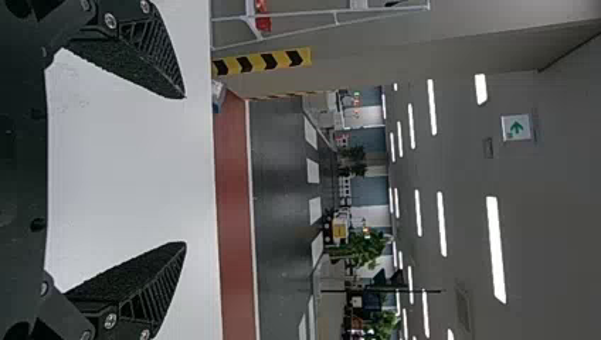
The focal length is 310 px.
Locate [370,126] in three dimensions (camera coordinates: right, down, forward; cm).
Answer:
(215.7, -138.1, 1014.3)

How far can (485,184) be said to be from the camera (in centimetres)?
404.8

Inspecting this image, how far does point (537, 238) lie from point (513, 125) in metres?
1.119

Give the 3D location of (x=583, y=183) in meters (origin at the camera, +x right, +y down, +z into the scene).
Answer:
(2.067, 0.110, 2.267)

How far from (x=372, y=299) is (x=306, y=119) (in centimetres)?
621.4

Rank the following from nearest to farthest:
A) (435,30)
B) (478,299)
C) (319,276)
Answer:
(435,30)
(478,299)
(319,276)

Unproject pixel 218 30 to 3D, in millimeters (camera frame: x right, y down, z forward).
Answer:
(-639, -1026, 2272)

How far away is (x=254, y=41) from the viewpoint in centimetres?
218.3

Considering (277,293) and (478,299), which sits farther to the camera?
(478,299)

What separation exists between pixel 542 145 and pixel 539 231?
81.9 centimetres

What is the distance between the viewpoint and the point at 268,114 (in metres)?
4.099

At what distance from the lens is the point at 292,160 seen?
5.391m

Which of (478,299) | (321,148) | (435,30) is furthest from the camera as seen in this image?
(321,148)

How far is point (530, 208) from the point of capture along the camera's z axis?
9.785ft

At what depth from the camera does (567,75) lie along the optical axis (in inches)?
91.68

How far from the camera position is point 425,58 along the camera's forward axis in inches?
90.95

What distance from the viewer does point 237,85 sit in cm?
266.0

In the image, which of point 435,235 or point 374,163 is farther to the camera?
point 374,163

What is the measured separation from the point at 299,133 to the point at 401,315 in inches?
272.15

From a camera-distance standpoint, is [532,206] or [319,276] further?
[319,276]

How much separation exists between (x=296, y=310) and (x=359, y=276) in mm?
5347

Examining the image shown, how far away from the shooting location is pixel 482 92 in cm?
384.7

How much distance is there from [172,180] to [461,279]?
604.2 cm
